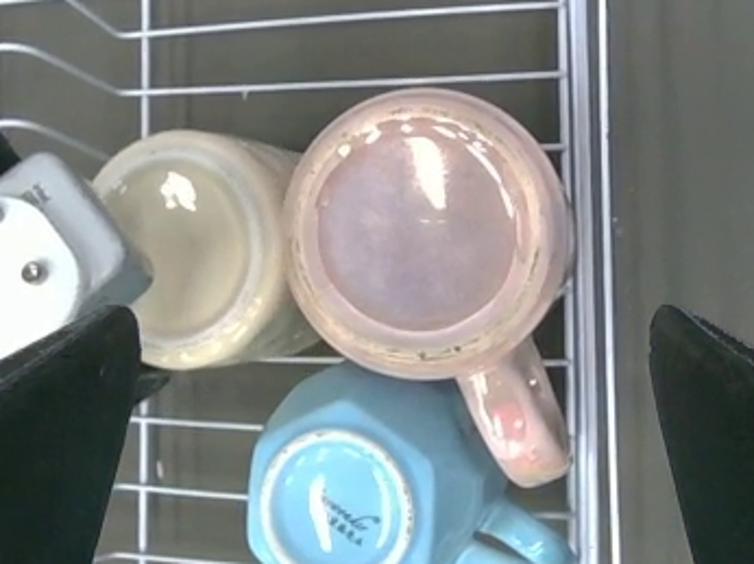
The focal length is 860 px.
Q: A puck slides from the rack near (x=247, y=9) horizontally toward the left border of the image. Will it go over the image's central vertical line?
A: No.
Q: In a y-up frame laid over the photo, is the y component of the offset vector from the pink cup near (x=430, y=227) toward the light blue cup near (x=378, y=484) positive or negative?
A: Negative.
